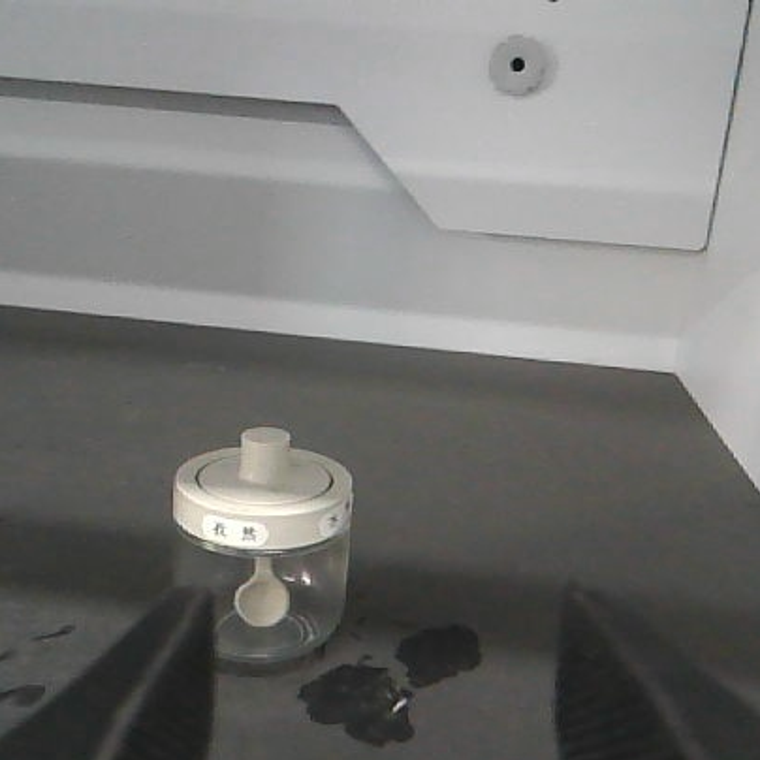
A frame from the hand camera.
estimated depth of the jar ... 39.1 centimeters
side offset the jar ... 4.9 centimeters left
